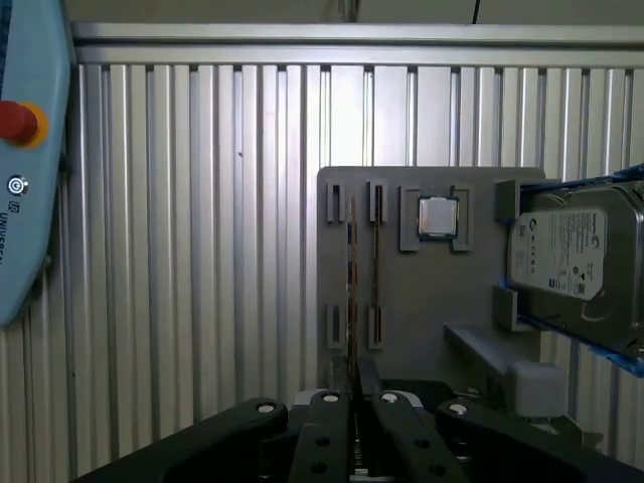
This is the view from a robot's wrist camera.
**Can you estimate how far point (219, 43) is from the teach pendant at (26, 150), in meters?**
0.184 m

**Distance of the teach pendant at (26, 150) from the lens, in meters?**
0.316 m

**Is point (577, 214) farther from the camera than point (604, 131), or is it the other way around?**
point (604, 131)

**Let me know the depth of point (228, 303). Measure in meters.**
0.364 m

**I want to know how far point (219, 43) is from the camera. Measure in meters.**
0.355 m

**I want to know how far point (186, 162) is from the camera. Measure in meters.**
0.358 m

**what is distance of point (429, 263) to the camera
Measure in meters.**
0.356 m

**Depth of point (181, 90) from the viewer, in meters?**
0.354 m

